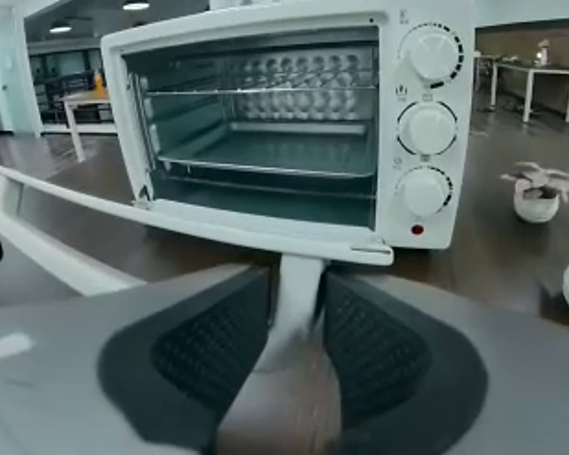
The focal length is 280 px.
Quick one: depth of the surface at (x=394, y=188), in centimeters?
about 25.5 centimeters
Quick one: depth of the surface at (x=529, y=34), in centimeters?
about 253.8 centimeters
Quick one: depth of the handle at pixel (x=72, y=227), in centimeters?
about 40.1 centimeters
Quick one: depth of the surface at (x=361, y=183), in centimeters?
about 33.4 centimeters
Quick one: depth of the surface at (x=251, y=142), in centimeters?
about 45.7 centimeters
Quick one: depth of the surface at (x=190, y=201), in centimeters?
about 39.0 centimeters
